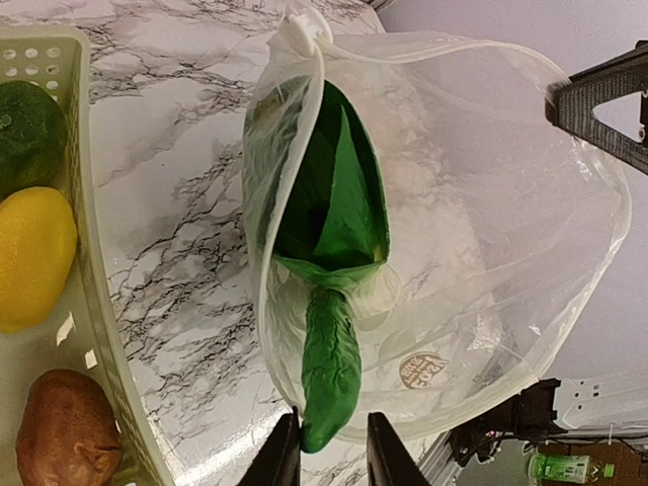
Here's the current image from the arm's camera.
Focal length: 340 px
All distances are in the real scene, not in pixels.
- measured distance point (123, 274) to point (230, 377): 11.2 centimetres
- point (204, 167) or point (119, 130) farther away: point (204, 167)
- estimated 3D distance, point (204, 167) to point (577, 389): 50.0 centimetres
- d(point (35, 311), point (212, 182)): 17.5 centimetres
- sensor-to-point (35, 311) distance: 13.4 centimetres
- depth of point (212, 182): 27.3 centimetres
